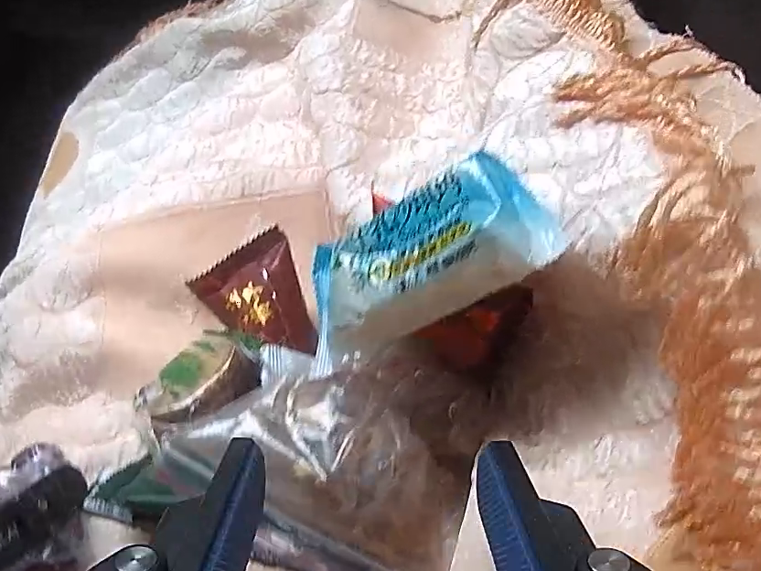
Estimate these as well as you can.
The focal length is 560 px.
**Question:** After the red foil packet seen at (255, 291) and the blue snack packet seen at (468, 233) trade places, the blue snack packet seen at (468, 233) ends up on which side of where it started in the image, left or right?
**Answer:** Left.

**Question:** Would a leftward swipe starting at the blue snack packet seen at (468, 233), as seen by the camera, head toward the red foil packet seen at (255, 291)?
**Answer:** Yes.

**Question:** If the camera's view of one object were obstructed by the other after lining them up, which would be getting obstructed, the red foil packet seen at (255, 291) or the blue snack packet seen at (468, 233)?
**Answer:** The red foil packet.

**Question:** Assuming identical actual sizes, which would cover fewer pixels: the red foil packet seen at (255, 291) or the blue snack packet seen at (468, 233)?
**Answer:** The red foil packet.

